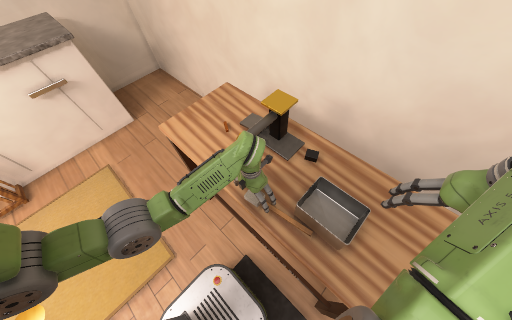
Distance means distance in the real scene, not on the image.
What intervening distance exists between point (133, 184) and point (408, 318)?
77.95 inches

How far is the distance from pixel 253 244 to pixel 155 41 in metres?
2.472

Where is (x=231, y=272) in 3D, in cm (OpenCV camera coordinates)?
(-13.5, 62.2, 108.1)

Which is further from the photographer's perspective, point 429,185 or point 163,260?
point 163,260

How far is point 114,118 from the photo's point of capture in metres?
2.021

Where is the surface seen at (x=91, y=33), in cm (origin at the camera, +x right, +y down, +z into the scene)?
(-174.0, -133.8, 207.0)

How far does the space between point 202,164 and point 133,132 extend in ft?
6.624

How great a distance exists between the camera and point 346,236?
24.86 inches

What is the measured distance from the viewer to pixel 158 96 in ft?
7.897

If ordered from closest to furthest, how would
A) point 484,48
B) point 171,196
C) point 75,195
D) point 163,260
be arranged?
point 171,196 → point 484,48 → point 163,260 → point 75,195

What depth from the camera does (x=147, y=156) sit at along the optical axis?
1893 mm

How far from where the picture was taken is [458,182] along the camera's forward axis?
272 mm

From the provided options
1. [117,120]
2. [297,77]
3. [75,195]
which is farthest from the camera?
[117,120]

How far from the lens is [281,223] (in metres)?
0.671

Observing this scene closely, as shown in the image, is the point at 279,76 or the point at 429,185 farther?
the point at 279,76

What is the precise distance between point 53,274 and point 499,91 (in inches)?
47.92

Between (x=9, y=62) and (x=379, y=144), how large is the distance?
7.869 feet

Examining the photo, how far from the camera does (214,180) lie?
1.473ft

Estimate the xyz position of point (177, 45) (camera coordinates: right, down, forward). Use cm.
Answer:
(-78.8, -115.0, 196.5)

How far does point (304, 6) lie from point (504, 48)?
68.8 centimetres

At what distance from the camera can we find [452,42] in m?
0.623

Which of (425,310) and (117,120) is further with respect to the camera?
(117,120)

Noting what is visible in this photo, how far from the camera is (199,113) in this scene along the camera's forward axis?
1.007 meters
